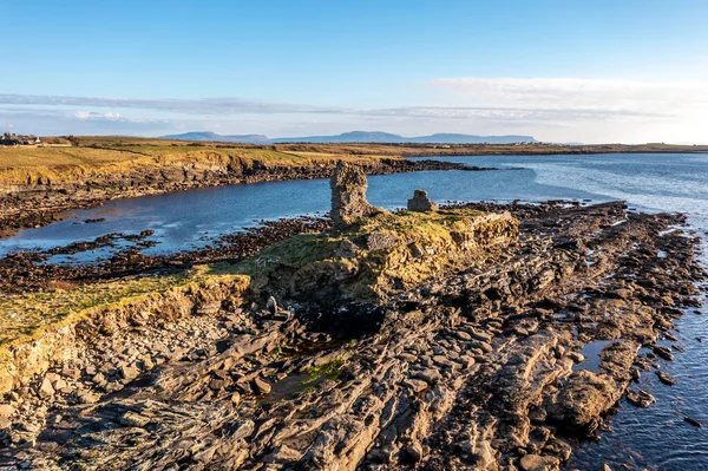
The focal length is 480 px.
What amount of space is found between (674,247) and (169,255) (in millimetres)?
50507

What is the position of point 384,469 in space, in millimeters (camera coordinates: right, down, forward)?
(996, 7731, 15758)

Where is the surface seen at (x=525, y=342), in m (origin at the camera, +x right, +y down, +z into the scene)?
(9.14, 5.72, 25.36)

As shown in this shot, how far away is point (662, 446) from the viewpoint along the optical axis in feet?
58.5

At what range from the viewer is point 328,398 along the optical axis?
19.0m

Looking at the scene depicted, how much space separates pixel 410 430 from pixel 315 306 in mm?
11749

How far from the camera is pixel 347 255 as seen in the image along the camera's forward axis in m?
28.9

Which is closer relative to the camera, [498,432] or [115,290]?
[498,432]

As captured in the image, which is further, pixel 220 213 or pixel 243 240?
pixel 220 213

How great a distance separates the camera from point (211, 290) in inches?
1059

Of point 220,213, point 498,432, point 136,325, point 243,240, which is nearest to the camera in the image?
point 498,432

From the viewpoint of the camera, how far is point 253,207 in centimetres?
7781

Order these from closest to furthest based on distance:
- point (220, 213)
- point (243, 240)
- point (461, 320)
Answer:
1. point (461, 320)
2. point (243, 240)
3. point (220, 213)

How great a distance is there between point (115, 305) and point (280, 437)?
11.7 metres

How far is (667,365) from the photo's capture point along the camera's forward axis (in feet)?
78.9

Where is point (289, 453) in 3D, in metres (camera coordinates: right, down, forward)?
(-2.08, 7.04, 15.37)

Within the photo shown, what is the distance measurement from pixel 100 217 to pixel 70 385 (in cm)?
5247

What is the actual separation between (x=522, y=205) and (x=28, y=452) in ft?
235

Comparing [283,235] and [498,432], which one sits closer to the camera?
[498,432]

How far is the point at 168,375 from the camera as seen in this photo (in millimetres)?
19719

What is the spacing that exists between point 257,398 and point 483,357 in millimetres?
11150

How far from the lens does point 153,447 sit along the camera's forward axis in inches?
584

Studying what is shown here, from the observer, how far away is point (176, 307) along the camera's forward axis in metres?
25.1
